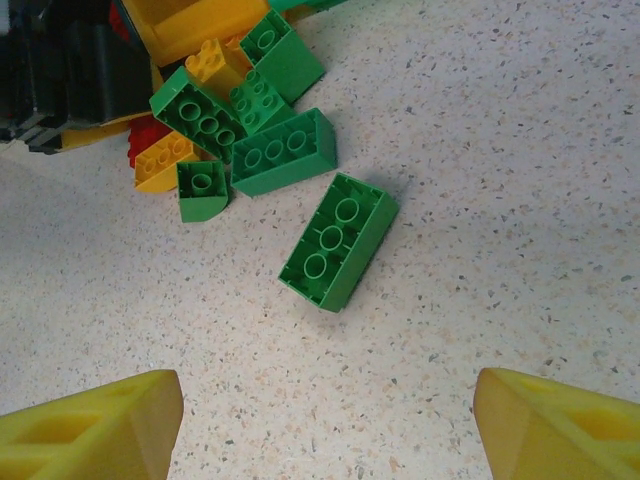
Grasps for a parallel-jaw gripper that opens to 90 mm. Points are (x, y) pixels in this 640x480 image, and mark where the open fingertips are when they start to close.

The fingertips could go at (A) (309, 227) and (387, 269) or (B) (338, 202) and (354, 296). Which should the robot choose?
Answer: A

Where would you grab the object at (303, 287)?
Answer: [[317, 323], [369, 175]]

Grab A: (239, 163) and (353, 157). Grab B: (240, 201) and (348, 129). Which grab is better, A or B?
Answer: B

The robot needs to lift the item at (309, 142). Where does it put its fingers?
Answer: [[239, 207], [344, 113]]

